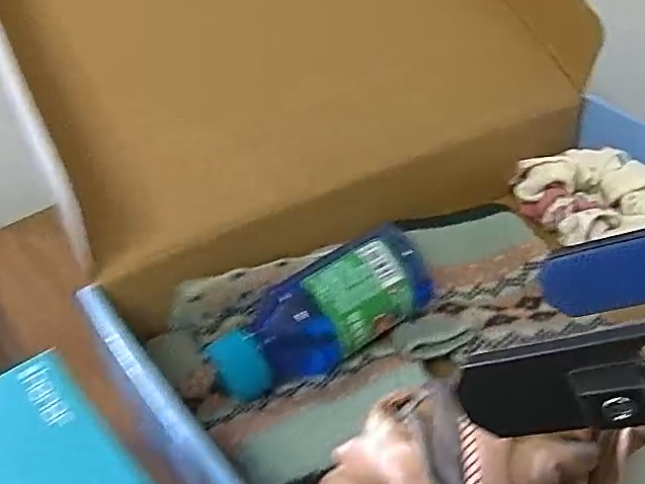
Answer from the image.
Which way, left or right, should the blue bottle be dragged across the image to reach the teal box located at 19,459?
left
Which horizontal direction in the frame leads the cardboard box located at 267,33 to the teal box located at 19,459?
left
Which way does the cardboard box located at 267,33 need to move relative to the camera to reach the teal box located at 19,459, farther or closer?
closer
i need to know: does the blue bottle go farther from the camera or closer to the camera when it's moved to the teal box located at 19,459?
closer
